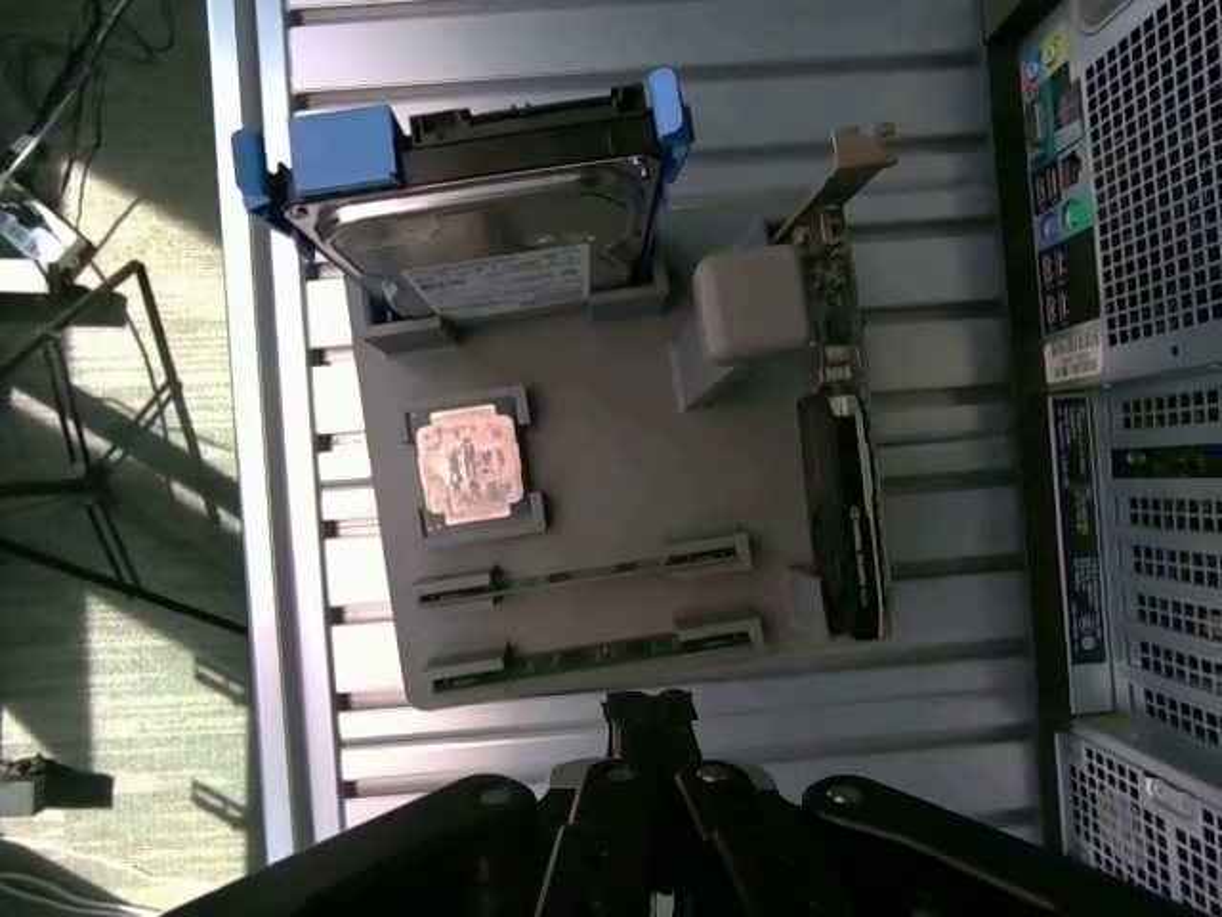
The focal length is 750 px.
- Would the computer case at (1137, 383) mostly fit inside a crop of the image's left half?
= no
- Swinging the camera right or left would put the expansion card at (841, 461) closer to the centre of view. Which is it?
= right
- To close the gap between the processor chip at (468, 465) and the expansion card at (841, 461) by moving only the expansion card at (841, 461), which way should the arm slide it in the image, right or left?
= left
